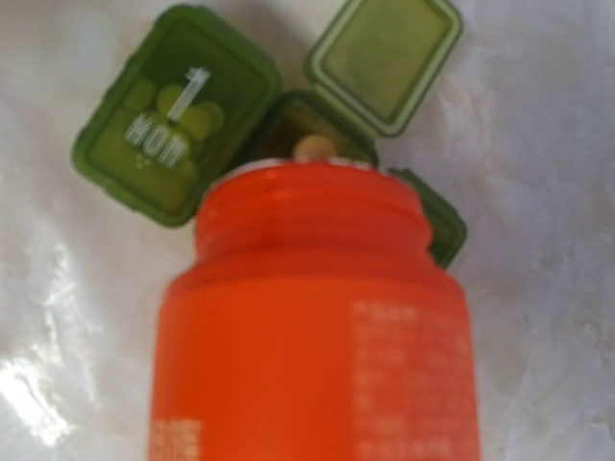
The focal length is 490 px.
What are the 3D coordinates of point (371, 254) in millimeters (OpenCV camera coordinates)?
(10, 3, 68)

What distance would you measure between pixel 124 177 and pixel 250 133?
2.8cm

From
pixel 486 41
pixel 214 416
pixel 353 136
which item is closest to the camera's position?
pixel 214 416

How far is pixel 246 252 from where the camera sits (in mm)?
70

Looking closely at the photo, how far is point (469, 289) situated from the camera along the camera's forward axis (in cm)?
15.3

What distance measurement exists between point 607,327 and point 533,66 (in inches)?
4.36

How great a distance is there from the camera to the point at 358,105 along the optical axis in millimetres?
113

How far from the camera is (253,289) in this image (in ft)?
0.206

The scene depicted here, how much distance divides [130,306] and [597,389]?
0.189 m

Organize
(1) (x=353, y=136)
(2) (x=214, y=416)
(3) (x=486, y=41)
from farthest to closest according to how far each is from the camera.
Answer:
(3) (x=486, y=41) → (1) (x=353, y=136) → (2) (x=214, y=416)

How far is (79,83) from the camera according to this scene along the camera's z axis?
0.355 feet

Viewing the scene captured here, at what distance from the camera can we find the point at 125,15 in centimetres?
10.8

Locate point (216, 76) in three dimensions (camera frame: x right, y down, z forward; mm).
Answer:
(-17, -31, 94)

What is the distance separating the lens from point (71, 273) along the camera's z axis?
0.118 metres

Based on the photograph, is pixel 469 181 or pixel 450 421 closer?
pixel 450 421

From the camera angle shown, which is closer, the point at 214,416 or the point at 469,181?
the point at 214,416

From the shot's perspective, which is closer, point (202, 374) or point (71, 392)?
point (202, 374)

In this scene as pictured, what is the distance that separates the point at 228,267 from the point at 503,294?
12.0 centimetres

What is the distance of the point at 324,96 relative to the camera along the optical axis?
0.363ft

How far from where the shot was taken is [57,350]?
0.121 meters

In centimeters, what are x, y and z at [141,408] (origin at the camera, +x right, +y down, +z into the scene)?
(-4.6, 5.1, 13.1)

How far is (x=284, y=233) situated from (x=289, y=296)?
0.48 inches
